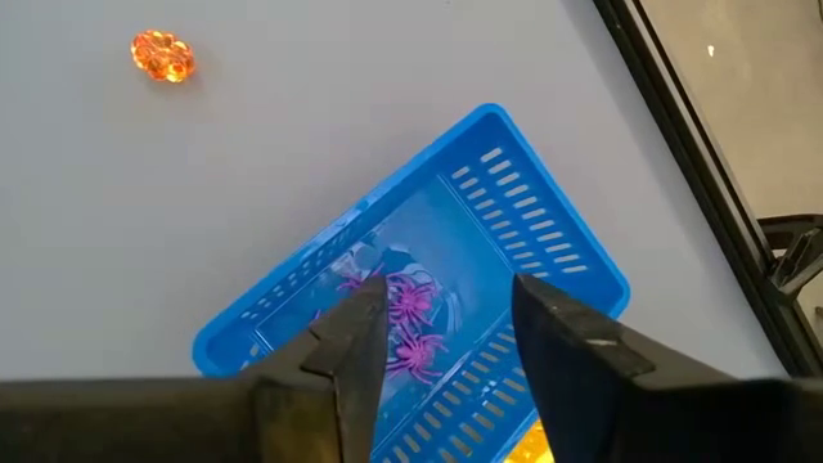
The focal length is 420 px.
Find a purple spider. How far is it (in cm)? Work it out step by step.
Position in the image: (413, 295)
Endpoints: (407, 323), (412, 278)
Apparent size = √((412 - 407)² + (323 - 278)²) = 45 px
True size ≈ 2.3 cm
Distance from the camera = focal length × true size / apparent size = 420 × 2.3 / 45 = 21.5 cm
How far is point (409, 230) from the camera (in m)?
0.217
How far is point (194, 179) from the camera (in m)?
0.188
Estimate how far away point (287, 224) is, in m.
0.199
